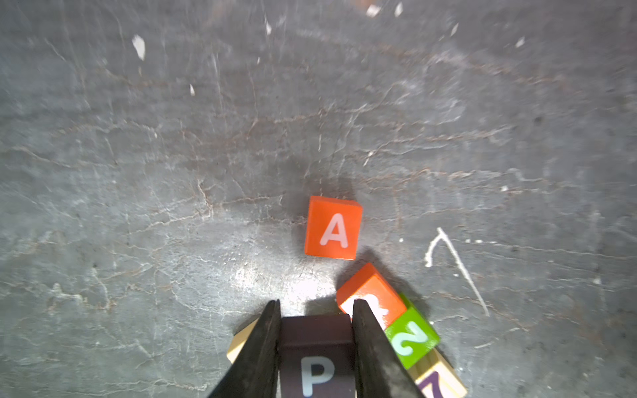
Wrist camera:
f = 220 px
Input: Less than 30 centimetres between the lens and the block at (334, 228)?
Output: Yes
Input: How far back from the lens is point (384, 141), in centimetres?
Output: ~13.4 centimetres
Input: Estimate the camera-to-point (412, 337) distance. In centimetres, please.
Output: ~13.4 centimetres
